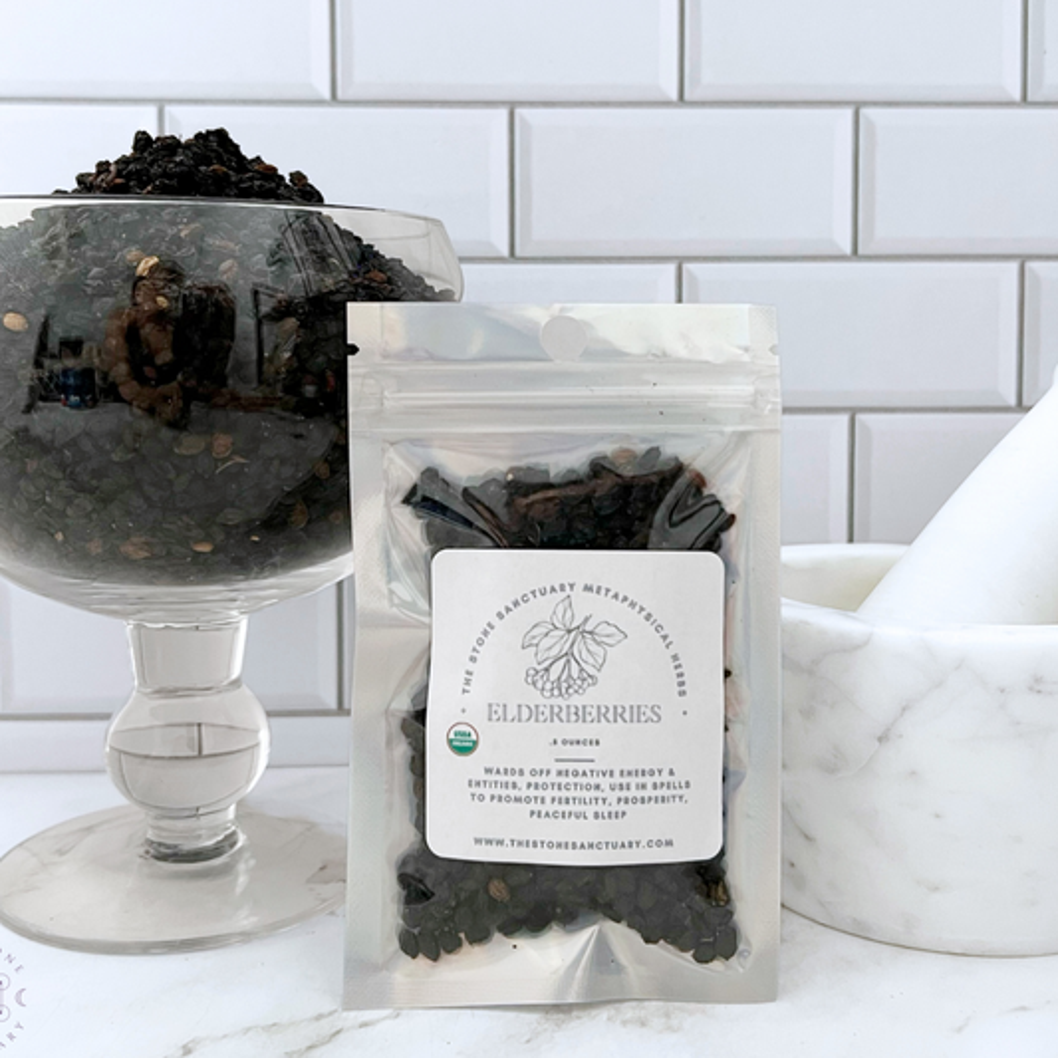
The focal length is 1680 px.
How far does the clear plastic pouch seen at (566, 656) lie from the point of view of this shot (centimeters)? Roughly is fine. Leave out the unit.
30
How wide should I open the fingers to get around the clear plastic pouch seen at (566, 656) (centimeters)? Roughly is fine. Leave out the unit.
7
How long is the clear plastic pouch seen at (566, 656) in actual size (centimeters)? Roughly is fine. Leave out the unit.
12
